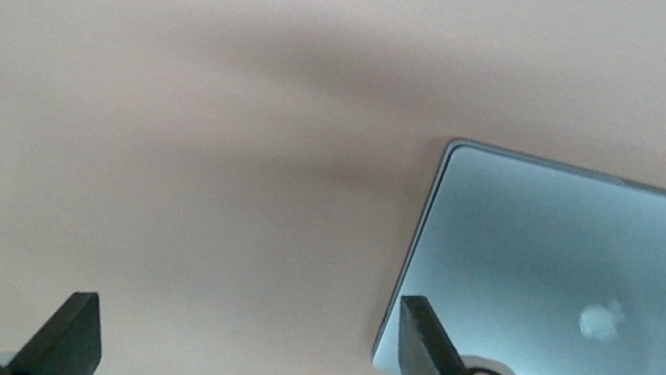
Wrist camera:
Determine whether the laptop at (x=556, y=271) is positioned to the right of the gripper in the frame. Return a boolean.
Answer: true
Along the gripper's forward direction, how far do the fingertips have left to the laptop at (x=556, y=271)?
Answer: Roughly 205 millimetres ahead of the tips.
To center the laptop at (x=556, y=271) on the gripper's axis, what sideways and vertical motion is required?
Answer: Move the gripper 212 millimetres to the right and 74 millimetres down.
